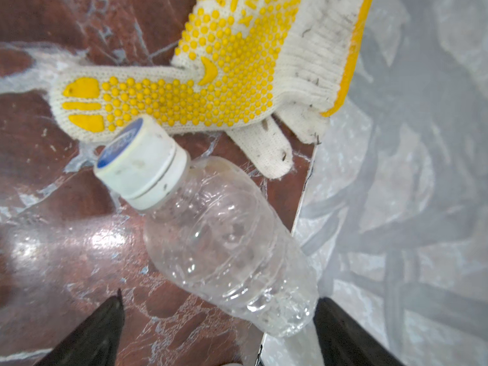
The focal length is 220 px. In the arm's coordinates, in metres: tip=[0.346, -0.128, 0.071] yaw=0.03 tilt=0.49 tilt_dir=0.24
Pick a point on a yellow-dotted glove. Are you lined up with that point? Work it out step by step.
Yellow-dotted glove: pixel (268, 49)
Going straight down, the gripper lands at: (208, 297)
Gap right in the image ≈ 0.054 m
Gap up in the image ≈ 0.101 m
Image right, in the arm's axes = (cos(yaw), sin(yaw)) = (cos(0.03), sin(0.03)) = (1.000, 0.030)
Image up, in the arm's axes = (-sin(yaw), cos(yaw)) = (-0.030, 1.000)
Move = gap right * image right + gap up * image up = 0.054 * (1.000, 0.030) + 0.101 * (-0.030, 1.000) = (0.051, 0.103) m
New position = tip + move = (0.346, -0.128) + (0.051, 0.103) = (0.397, -0.025) m
Length of the move = sqrt(0.051^2 + 0.103^2) = 0.115 m
Lined up (within 0.02 m)? 0.115 >= 0.02, so no
